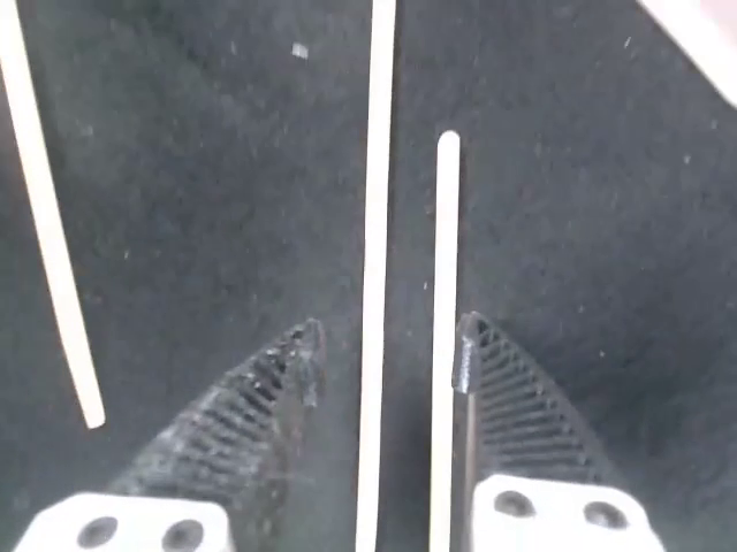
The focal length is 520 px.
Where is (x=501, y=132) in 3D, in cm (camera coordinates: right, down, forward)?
(4.0, -3.9, 15.0)

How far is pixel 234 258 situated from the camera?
5.82 inches

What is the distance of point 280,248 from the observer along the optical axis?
0.148 meters

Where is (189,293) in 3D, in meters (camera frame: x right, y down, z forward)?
(-0.049, 0.007, 0.148)

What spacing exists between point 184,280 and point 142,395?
36mm

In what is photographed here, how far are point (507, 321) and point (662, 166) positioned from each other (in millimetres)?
64

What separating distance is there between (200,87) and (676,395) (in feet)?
0.543

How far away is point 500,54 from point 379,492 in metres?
0.132

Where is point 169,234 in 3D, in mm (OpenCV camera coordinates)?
(-54, -10, 146)

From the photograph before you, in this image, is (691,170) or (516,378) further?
(691,170)

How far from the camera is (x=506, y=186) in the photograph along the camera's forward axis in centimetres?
15.1

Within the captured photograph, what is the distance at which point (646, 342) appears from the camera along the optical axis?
15.8 centimetres

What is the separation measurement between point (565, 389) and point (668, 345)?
0.110 feet

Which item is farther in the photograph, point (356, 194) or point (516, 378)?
point (356, 194)

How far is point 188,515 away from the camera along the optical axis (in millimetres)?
74

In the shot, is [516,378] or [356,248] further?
[356,248]

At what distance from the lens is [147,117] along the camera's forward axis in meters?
0.142

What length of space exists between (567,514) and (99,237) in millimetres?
131

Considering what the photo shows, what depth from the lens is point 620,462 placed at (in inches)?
6.36

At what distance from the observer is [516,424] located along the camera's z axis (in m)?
0.093

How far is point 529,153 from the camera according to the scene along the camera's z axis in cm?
15.1
